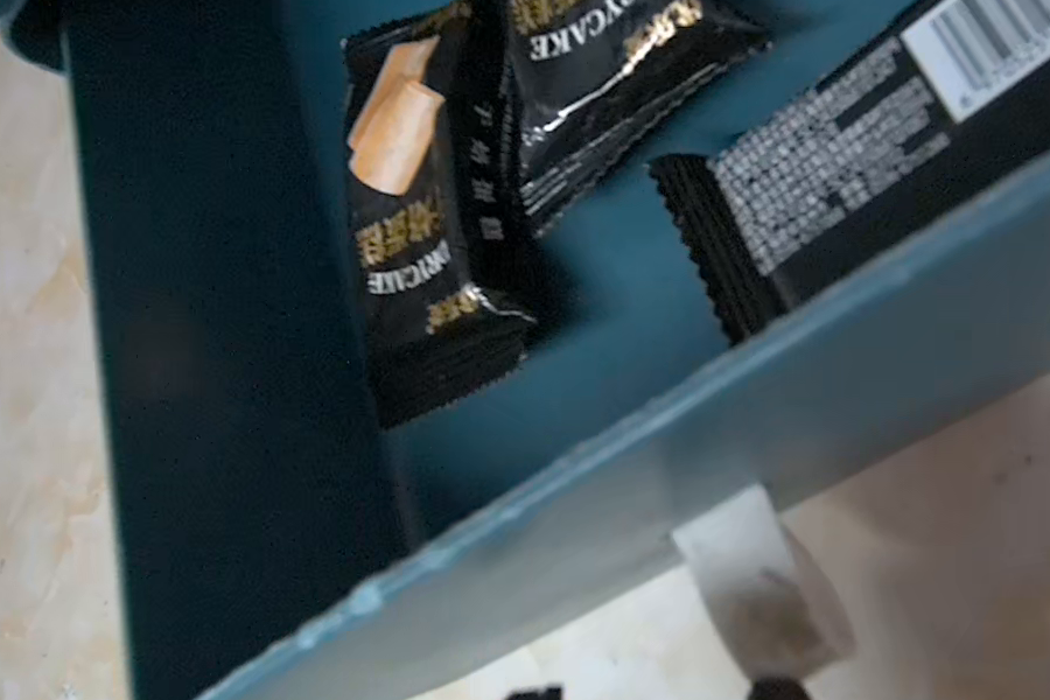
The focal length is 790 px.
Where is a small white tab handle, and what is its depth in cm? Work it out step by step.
Position in the image: (765, 595)
Endpoints: (710, 622), (814, 562)
Size in pixels = √((814 − 710)² + (622 − 562)²) = 120 px
Physical size ≈ 1.4 cm
Depth = focal length × physical size / size in pixels = 790 × 1.4 / 120 = 9.2 cm
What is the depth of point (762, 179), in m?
0.123
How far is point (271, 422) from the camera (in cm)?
16.2
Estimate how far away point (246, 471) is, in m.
0.152
